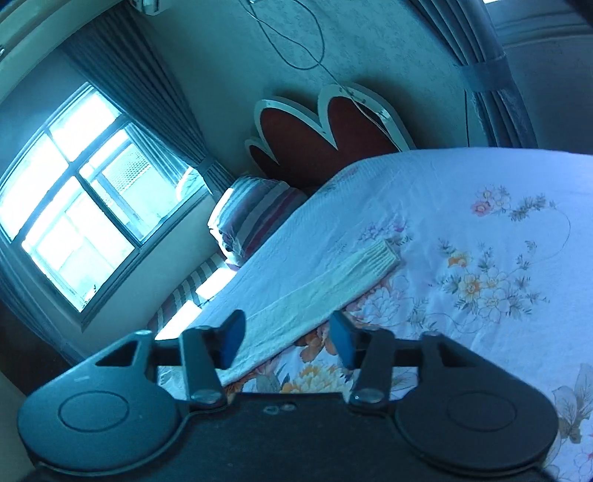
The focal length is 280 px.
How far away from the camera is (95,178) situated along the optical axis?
1.69m

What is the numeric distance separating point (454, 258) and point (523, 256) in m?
0.09

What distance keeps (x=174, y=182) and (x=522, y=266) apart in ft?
7.13

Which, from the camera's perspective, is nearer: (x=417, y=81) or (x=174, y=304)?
(x=417, y=81)

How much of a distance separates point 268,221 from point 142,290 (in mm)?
1223

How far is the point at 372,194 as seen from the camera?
1.674 ft

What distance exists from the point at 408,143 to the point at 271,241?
56.5 centimetres

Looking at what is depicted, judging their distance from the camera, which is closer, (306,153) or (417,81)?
(417,81)

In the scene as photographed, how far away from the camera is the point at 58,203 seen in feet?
5.16

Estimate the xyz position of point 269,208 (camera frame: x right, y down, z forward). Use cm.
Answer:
(-10.6, -22.4, 139.2)

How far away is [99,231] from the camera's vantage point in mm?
1783

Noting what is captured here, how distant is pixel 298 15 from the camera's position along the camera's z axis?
0.70 meters

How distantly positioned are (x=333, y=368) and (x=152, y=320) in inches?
78.28

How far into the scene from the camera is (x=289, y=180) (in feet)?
5.87

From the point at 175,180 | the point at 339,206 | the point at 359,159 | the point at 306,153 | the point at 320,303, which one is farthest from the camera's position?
the point at 175,180

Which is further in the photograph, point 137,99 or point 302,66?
point 137,99

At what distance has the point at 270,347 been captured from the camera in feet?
1.25

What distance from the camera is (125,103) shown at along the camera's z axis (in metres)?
1.51

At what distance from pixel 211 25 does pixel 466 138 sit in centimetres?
130.1

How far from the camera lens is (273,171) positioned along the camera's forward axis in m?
1.90

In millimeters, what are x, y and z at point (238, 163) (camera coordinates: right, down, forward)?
(-386, -670, 1985)

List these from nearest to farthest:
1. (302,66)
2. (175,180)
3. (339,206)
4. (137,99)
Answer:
(339,206) < (302,66) < (137,99) < (175,180)

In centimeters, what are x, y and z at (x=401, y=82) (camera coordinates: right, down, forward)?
(33.8, -51.4, 67.2)
